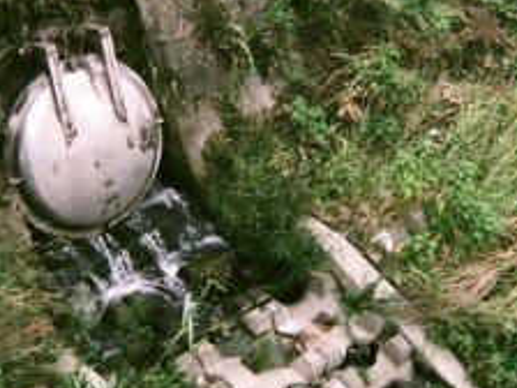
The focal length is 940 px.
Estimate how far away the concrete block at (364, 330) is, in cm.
572.7
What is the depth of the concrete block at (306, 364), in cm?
543.8
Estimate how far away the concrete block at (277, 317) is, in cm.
563.7
